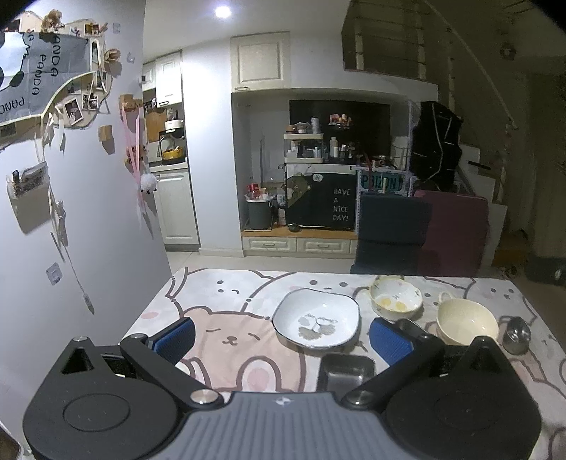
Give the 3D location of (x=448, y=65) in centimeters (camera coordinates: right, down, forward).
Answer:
(138.5, -161.3, 142.6)

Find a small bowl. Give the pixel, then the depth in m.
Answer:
(396,301), 0.676 m

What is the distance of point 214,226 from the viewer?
241.4 centimetres

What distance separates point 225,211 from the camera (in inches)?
91.51

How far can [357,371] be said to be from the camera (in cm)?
46.2

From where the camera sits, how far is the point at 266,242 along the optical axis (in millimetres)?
2429

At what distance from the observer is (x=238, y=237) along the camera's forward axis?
8.012ft

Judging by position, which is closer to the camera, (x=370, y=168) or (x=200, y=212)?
(x=370, y=168)

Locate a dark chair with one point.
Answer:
[391, 234]

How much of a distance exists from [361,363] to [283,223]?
209.7 centimetres

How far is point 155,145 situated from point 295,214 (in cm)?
176.6

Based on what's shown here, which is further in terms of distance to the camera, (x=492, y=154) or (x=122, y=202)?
(x=492, y=154)

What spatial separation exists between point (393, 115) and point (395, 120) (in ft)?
0.272

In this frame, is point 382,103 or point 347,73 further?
point 382,103

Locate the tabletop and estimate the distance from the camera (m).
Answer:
[219,294], 0.734 m

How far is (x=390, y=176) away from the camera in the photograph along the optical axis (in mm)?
1998

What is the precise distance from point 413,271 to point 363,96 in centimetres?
154.9

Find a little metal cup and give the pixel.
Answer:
(517, 334)

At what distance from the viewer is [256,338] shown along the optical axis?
1.908 ft

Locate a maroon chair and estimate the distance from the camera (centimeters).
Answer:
(456, 235), 189.0 centimeters

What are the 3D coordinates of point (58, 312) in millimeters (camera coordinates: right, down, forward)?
(-700, 169, 592)

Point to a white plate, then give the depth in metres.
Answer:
(317, 322), 0.622 metres

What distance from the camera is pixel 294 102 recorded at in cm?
216.9
